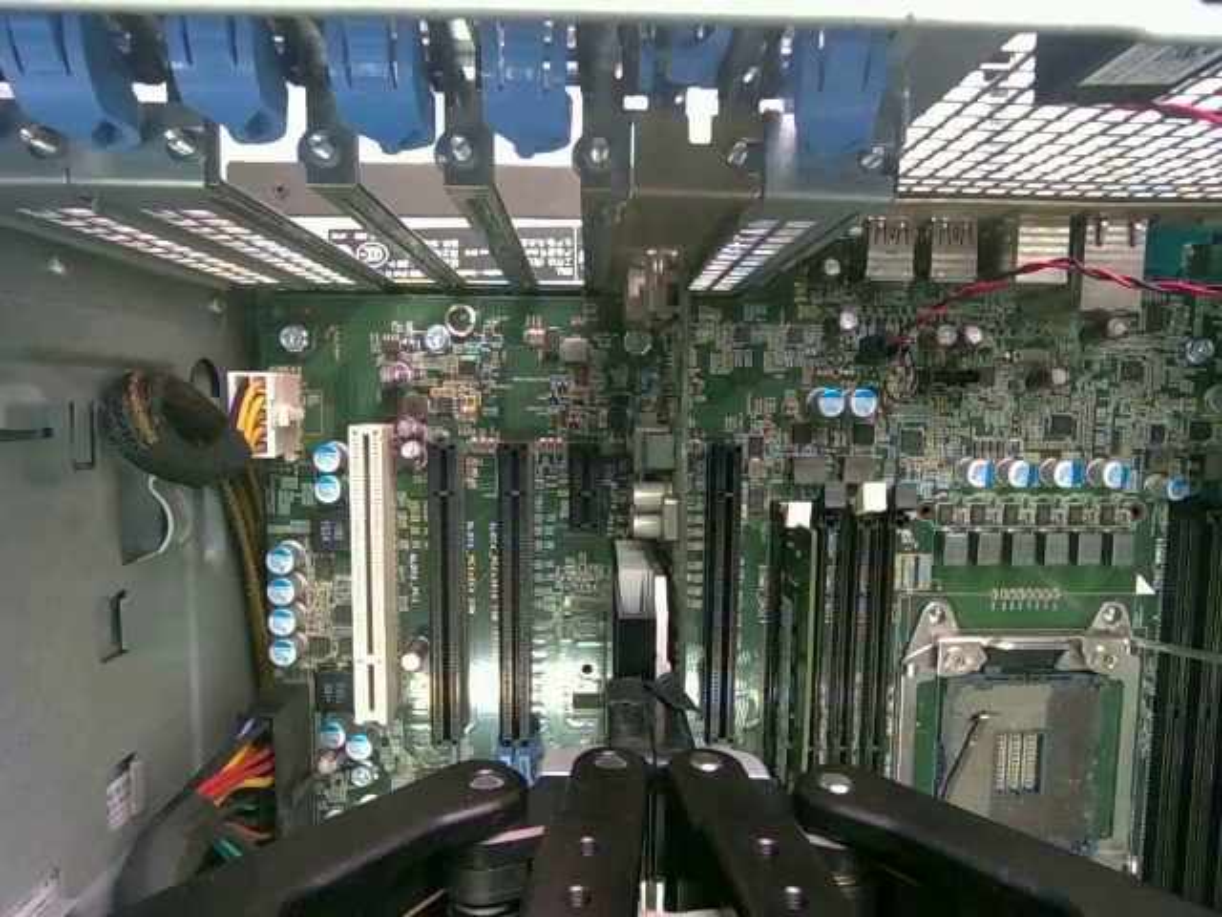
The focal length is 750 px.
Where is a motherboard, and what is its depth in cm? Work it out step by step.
Location: (905, 543)
Edge pixels: (270, 519), (1164, 580)
Size in pixels = sqrt((1164 - 270)^2 + (580 - 519)^2) = 896 px
Real size ≈ 27.4 cm
Distance from the camera = focal length * real size / size in pixels = 750 * 27.4 / 896 = 22.9 cm
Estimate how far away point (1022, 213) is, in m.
0.190
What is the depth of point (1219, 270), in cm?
22.2
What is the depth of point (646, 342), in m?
0.222
